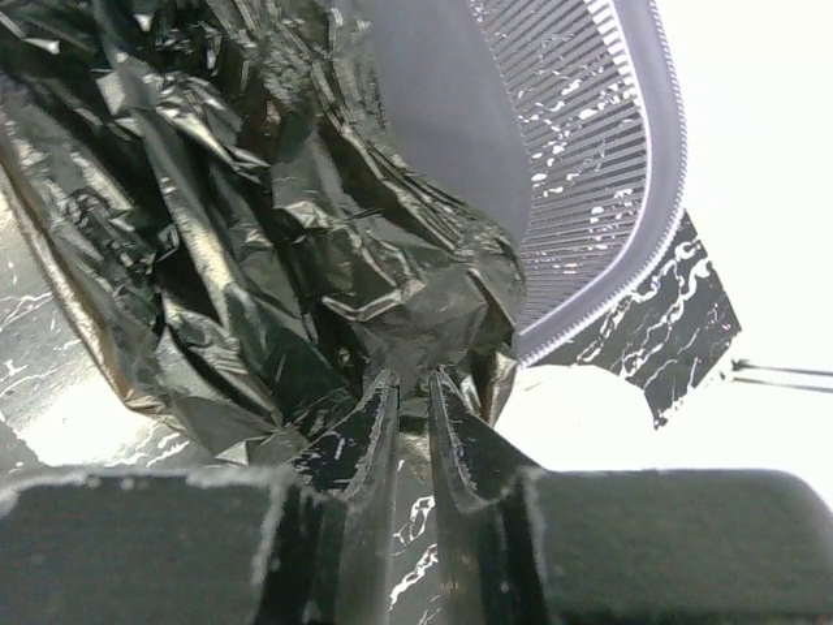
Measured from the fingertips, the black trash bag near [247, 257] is 2.3 inches away.
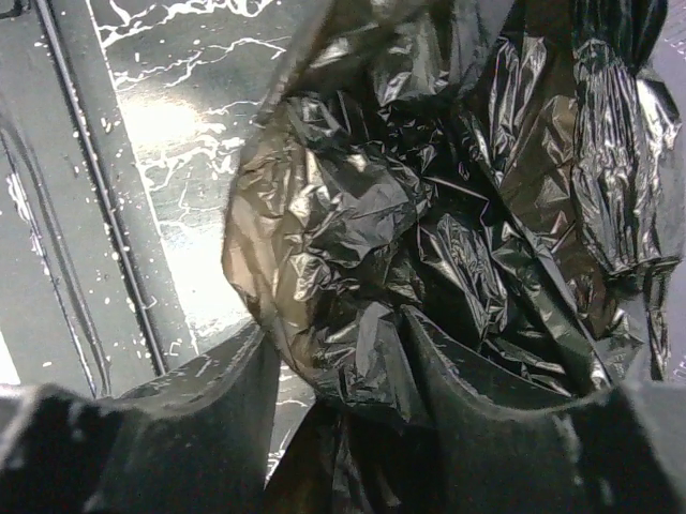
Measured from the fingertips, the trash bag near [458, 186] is 2.5 inches away.
